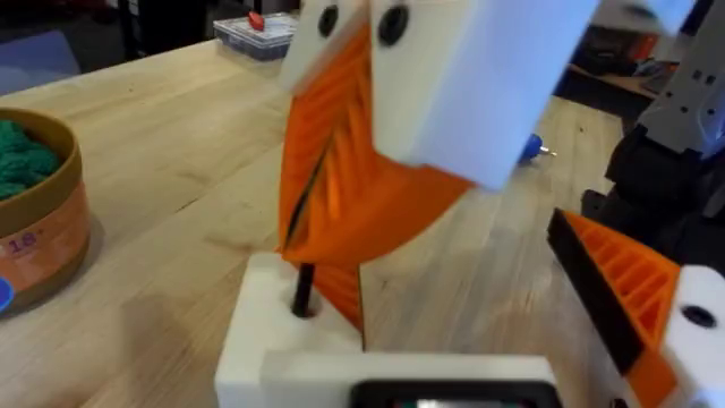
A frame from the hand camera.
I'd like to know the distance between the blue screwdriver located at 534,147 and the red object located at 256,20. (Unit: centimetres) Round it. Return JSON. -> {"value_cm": 56}
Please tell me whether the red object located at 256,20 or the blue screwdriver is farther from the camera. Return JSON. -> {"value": "red object"}
